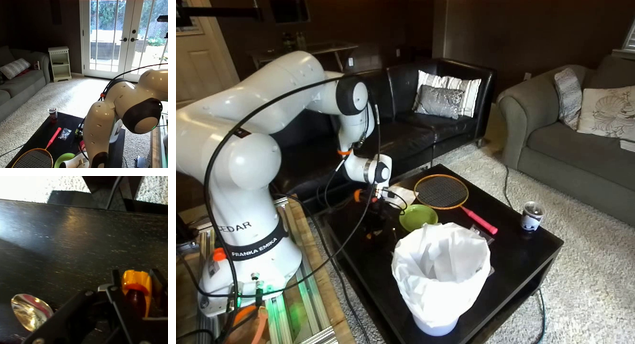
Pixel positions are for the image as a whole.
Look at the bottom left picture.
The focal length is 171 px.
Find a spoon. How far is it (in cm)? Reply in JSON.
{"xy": [31, 312], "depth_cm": 23.0}
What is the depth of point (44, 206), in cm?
30.4
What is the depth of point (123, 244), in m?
0.24
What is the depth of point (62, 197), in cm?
66.7
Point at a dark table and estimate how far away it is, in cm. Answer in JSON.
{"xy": [84, 246], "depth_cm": 25.9}
